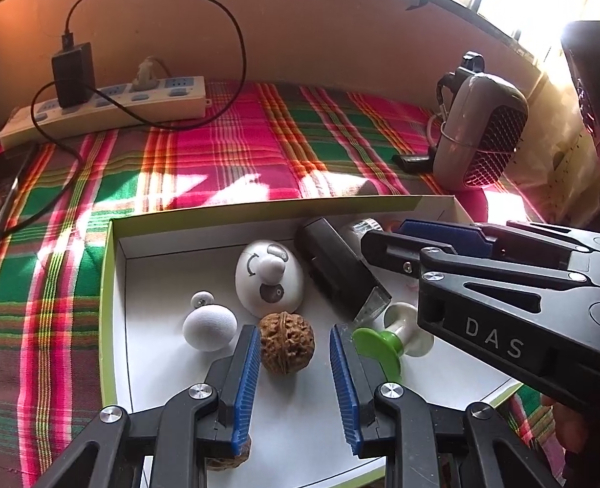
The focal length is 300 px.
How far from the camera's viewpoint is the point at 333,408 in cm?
13.2

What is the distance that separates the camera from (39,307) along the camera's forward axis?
0.412 ft

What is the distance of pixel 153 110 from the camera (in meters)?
0.258

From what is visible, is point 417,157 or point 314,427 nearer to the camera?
point 314,427

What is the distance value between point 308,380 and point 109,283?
10.9 centimetres

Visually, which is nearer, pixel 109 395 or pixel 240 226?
pixel 109 395

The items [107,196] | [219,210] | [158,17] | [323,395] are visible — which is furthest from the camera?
[158,17]

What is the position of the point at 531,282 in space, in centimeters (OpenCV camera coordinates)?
(7.8, 1.2, 7.8)

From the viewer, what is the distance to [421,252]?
111 millimetres

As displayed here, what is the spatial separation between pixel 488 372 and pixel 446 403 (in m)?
0.045

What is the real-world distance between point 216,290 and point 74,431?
0.113 metres

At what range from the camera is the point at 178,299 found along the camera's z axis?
152 mm

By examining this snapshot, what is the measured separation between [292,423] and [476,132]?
0.892ft

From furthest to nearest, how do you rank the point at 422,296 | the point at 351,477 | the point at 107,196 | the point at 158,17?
the point at 158,17 → the point at 107,196 → the point at 351,477 → the point at 422,296

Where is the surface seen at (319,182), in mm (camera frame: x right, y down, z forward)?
(16, -51, 244)

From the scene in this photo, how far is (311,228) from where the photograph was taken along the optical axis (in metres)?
0.171

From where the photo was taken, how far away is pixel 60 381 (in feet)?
0.349

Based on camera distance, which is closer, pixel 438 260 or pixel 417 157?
pixel 438 260

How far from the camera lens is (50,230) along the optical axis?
0.161 meters

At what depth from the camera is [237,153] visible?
0.253m

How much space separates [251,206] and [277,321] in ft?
0.213

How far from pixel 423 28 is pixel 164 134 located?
41.2cm

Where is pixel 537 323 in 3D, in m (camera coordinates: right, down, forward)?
(0.058, 0.019, 0.055)
